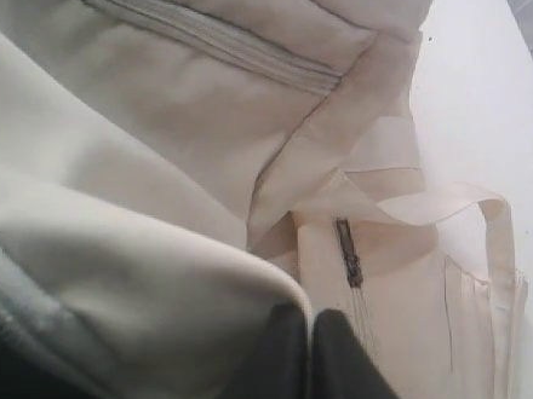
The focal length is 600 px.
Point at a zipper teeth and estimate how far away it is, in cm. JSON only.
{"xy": [175, 21], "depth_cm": 24.9}
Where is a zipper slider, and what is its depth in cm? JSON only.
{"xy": [342, 225], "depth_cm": 34.2}
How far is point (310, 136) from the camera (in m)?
0.303
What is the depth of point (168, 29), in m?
0.249
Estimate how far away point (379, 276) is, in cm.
34.9
